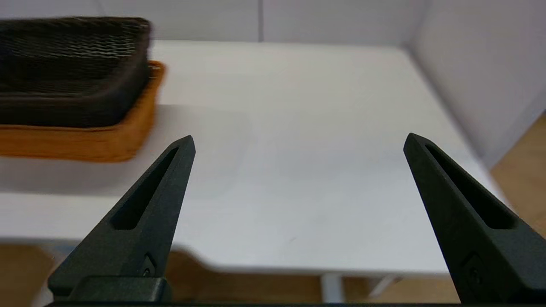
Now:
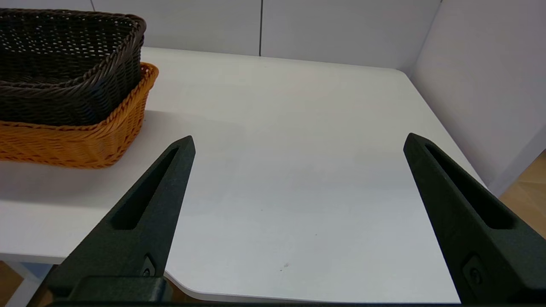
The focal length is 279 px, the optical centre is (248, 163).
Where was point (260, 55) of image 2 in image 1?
[262, 41]
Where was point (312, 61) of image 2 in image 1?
[312, 43]
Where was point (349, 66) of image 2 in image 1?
[350, 45]
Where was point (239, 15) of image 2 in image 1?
[240, 3]
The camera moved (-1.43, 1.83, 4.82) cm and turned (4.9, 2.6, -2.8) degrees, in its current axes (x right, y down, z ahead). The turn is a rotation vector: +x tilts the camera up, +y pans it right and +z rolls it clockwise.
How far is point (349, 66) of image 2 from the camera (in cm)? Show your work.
In image 1: (350, 45)
Lens distortion: small
With the camera's turn undone = (350, 45) rotated by (-4.9, -2.6, 2.8) degrees = (338, 78)
Parallax in y = 78 - 66 = 12 px
Pixels from centre = 78 - 163 = -85 px
Depth = (focal length * move down - pixels from centre * move ahead) / parallax = (279 * 1.83 - (-85) * 4.82) / 12 = (510.57 - (-409.7)) / 12 = 920.27 / 12 = 76.7 cm
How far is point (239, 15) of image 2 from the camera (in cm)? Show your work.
In image 1: (240, 3)
Lens distortion: too large to triangulate
Depth ~ 68.0 cm
